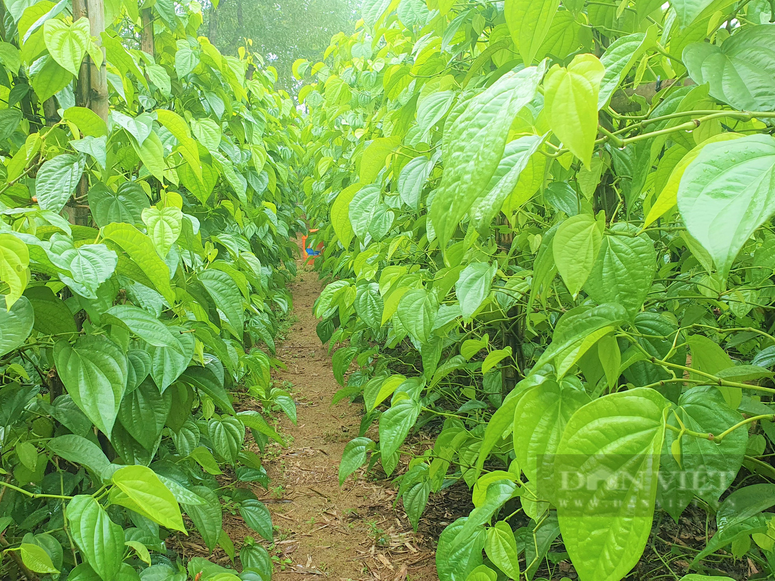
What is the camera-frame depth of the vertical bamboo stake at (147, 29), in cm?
236.9
